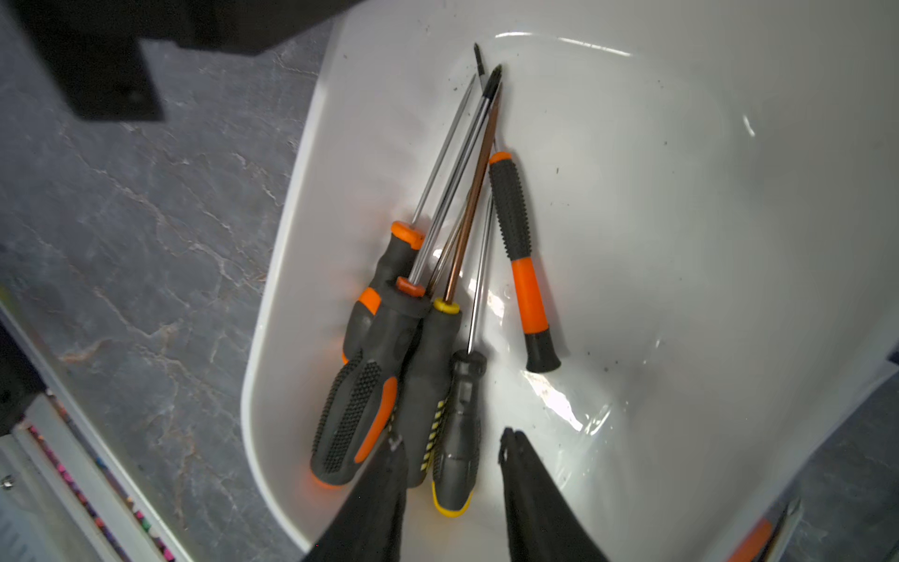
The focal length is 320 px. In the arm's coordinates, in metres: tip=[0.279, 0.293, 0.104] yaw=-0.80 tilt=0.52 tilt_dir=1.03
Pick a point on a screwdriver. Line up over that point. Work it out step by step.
Screwdriver: at (360, 401)
Going straight down, the gripper lands at: (469, 392)
Error right in the picture: about -0.046 m
Error up in the picture: about 0.000 m
Picture right, in the arm's axes = (cos(yaw), sin(yaw)) = (cos(-0.80), sin(-0.80)) = (0.697, -0.717)
Picture up, in the arm's axes = (-sin(yaw), cos(yaw)) = (0.717, 0.697)
Move = error right * picture right + error up * picture up = -0.046 * (0.697, -0.717) + 0.000 * (0.717, 0.697) = (-0.032, 0.033) m
New position = tip + move = (0.279, 0.293) + (-0.032, 0.033) = (0.247, 0.326) m
Distance to move = sqrt((-0.032)^2 + 0.033^2) = 0.046 m
Already lined up (within 0.02 m)? 0.046 >= 0.02, so no
